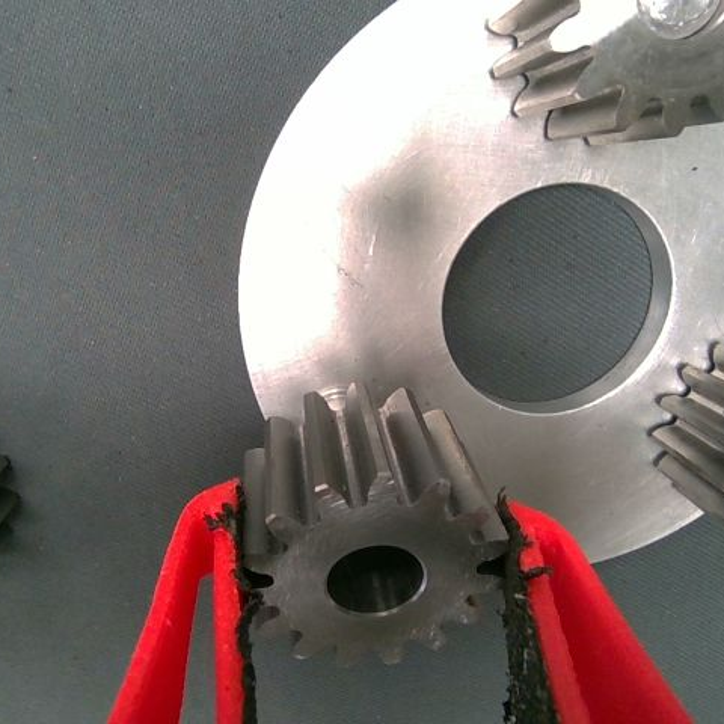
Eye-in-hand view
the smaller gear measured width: 3.8 cm
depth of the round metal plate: 12.6 cm
